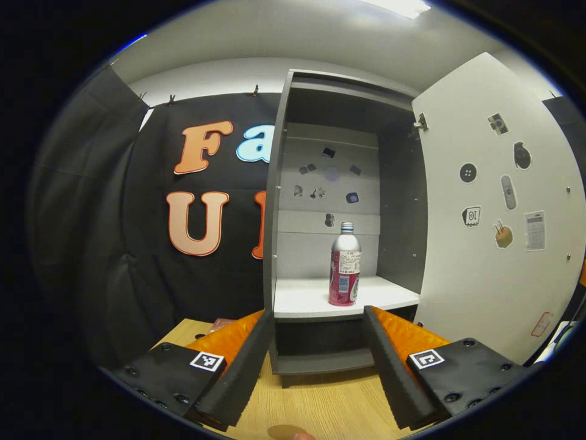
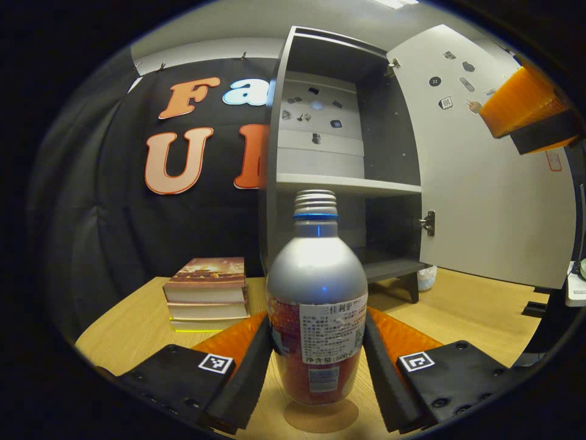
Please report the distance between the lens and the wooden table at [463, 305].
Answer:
The camera sees the wooden table at [463, 305] at a depth of 12.1 inches.
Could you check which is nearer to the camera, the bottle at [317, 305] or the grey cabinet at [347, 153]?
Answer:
Of the bottle at [317, 305] and the grey cabinet at [347, 153], the one in front from the camera's view is the bottle.
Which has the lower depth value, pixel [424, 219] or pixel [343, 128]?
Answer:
Depth-wise, of pixel [424, 219] and pixel [343, 128], the nearer is pixel [424, 219].
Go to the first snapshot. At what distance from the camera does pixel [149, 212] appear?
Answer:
In camera coordinates, pixel [149, 212] has a depth of 29.7 inches.
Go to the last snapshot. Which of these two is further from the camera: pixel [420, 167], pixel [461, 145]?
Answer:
Comparing pixel [420, 167] with pixel [461, 145], the object at greater depth is pixel [420, 167].
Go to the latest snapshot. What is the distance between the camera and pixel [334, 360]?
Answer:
The camera is separated from pixel [334, 360] by 3.4 inches.
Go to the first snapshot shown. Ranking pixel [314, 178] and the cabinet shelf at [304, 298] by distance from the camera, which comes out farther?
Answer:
Comparing how far pixel [314, 178] and the cabinet shelf at [304, 298] are from the camera, the farther is pixel [314, 178].
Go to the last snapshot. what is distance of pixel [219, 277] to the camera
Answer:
Seen from the camera, pixel [219, 277] lies at a depth of 14.9 inches.
